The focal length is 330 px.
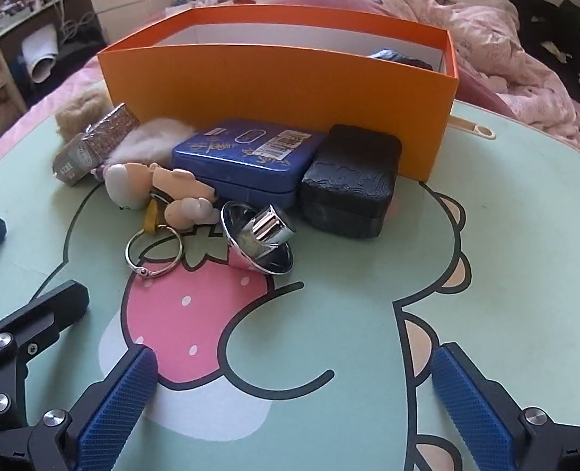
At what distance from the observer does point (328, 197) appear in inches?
5.40

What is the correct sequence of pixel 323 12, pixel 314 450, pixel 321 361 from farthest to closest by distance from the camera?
pixel 323 12
pixel 321 361
pixel 314 450

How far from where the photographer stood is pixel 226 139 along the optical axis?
0.157m

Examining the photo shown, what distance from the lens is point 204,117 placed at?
200 millimetres

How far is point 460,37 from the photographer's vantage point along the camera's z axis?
487 millimetres

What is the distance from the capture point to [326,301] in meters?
0.129

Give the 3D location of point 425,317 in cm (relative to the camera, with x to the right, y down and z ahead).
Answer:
(5.6, 3.3, 12.3)

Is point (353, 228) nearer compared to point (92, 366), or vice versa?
point (92, 366)

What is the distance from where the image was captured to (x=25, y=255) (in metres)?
0.148

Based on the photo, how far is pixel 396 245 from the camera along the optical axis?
0.147 m

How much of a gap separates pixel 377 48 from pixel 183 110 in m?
0.169

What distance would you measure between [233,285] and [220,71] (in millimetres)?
126

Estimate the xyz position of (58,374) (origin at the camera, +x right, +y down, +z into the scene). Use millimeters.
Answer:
(-100, 58, 105)

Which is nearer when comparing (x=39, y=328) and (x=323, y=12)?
(x=39, y=328)

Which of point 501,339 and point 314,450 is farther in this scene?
point 501,339

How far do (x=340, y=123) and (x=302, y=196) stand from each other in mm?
57

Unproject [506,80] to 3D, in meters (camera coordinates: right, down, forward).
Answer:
(0.439, -0.326, 0.507)

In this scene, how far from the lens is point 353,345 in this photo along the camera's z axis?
4.58 inches

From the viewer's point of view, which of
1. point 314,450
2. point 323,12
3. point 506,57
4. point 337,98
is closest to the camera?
point 314,450

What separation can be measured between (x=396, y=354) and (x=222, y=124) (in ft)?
0.491

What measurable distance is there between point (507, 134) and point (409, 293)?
198mm

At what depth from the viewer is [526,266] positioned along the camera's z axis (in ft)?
0.449

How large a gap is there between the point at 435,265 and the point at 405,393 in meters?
0.062
